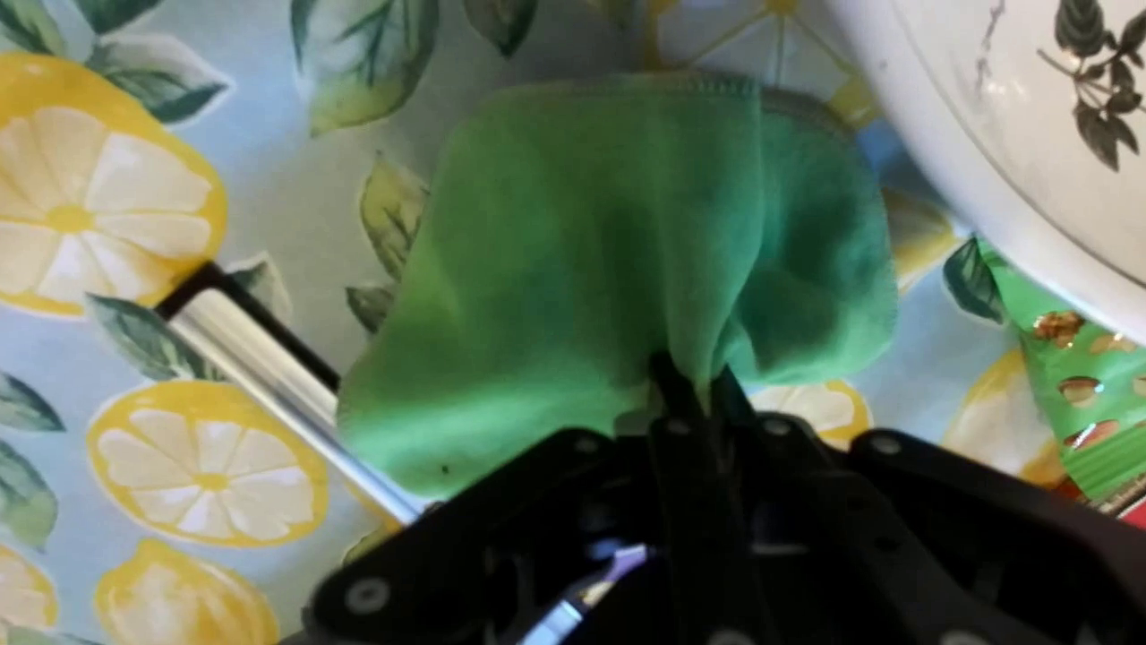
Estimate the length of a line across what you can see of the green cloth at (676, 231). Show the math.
Real size ≈ 13.4 cm
Opposite edges: (385, 320), (872, 172)
Size in pixels = √((872 - 385)² + (320 - 172)²) = 509 px
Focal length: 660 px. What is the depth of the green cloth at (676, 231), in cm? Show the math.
Distance = focal length × real size / size in pixels = 660 × 13.4 / 509 = 17.4 cm
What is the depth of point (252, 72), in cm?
16.1
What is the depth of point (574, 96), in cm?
14.9
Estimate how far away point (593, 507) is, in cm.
12.0
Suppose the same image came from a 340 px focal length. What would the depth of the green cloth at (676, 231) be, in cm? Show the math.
Distance = focal length × real size / size in pixels = 340 × 13.4 / 509 = 9.0 cm
